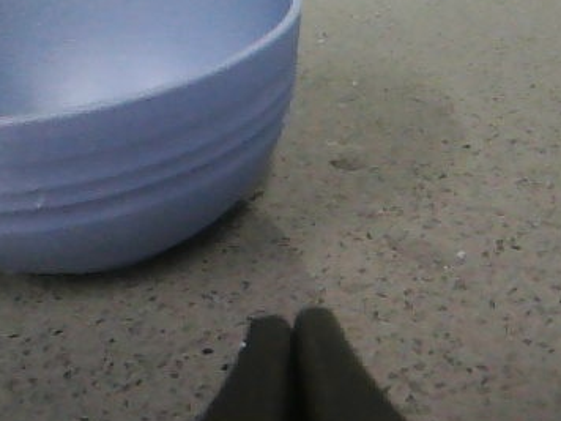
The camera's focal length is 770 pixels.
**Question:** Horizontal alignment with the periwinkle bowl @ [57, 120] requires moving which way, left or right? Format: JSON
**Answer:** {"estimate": "left"}

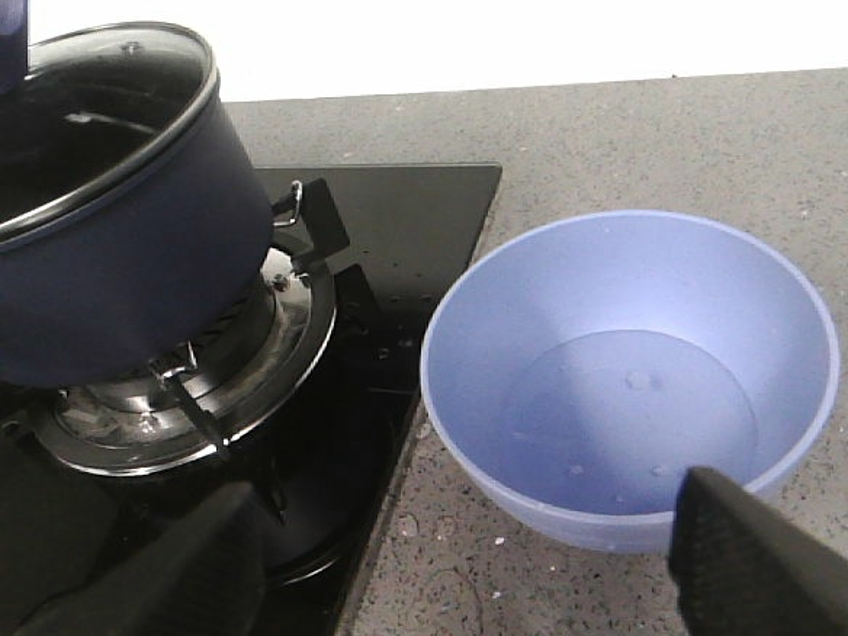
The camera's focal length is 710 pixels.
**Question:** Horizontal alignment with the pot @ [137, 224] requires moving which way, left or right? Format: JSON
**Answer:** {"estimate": "left"}

